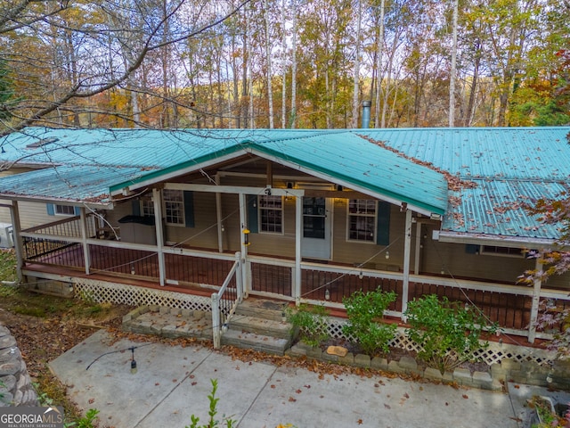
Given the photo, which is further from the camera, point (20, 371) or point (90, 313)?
point (90, 313)

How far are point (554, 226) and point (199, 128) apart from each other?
681 cm

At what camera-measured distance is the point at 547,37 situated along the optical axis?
66.3 ft

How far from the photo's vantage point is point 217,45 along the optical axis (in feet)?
96.2

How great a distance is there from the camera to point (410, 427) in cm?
534

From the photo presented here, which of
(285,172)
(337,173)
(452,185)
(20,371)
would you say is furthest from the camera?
(285,172)

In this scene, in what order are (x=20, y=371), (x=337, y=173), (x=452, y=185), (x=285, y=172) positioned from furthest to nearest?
(x=285, y=172), (x=452, y=185), (x=337, y=173), (x=20, y=371)

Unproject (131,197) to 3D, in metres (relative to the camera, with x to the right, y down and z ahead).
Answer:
(-3.54, -0.38, 8.69)

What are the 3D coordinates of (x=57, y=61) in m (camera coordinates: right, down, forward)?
(-4.32, -2.88, 7.14)

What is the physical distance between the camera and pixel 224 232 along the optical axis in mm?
11398

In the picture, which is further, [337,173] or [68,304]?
[68,304]

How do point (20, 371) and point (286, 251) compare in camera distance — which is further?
point (286, 251)

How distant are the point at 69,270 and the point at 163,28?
273 inches

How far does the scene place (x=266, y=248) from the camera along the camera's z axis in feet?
36.8

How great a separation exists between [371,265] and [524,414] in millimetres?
4886

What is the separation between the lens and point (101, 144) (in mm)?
13961

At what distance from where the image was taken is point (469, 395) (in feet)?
19.8

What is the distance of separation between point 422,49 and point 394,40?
2157 mm

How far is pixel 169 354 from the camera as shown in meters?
7.27

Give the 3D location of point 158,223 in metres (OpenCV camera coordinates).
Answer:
(-2.95, 0.22, 8.81)

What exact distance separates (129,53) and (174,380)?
5.99 metres

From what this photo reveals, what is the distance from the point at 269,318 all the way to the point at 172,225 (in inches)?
223

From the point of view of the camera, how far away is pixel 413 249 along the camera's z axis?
31.5 feet
